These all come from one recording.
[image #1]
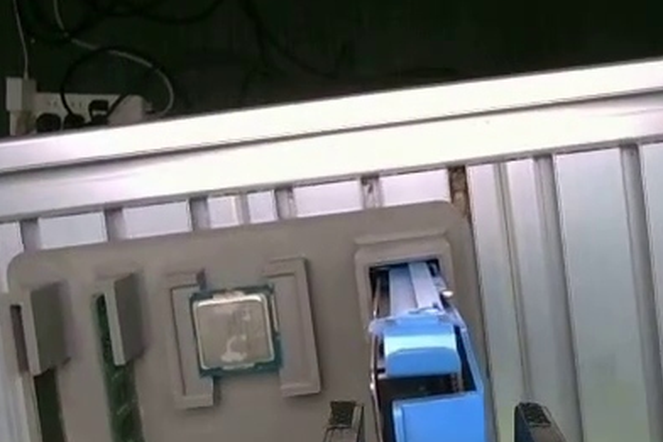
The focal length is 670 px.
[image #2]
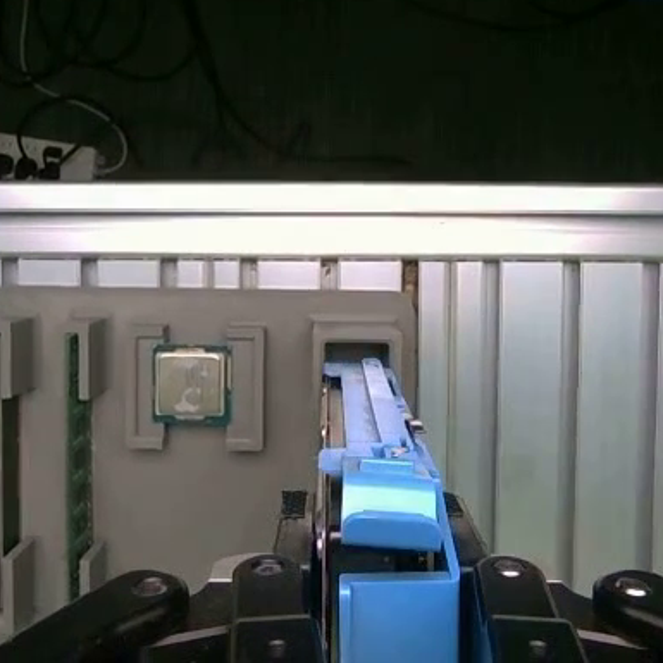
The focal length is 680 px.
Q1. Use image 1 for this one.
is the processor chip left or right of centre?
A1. left

